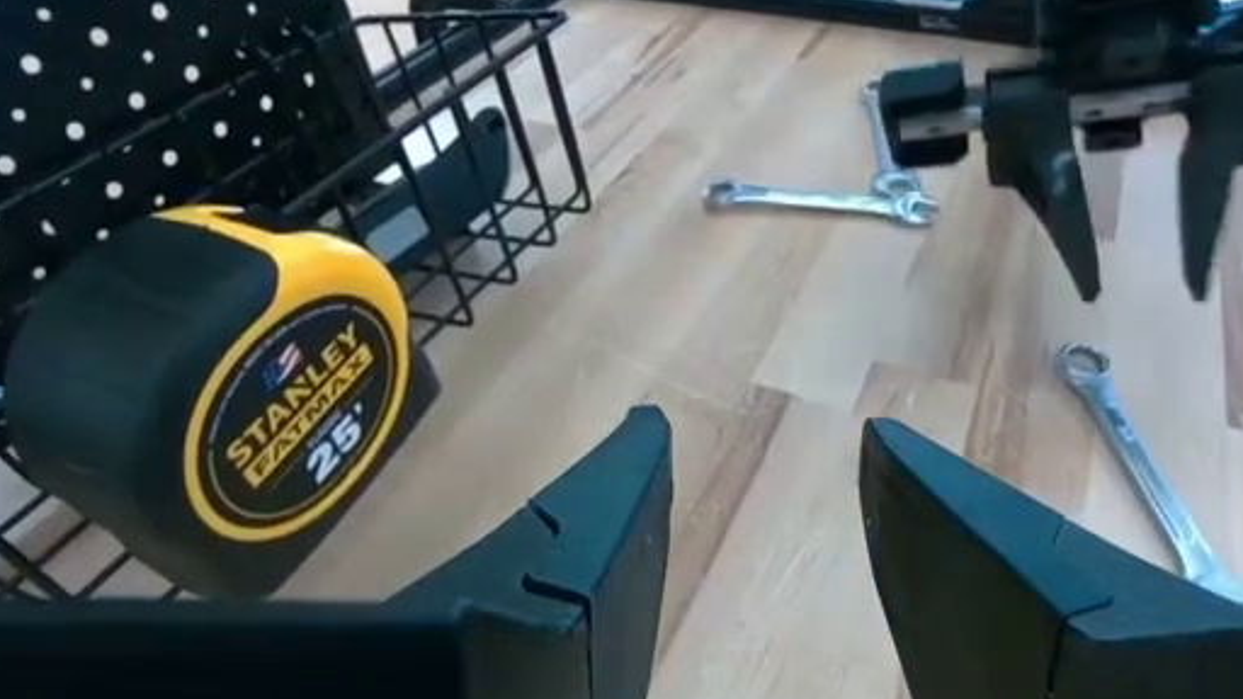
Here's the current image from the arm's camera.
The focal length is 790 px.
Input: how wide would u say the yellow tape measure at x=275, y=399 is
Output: 0.082 m.
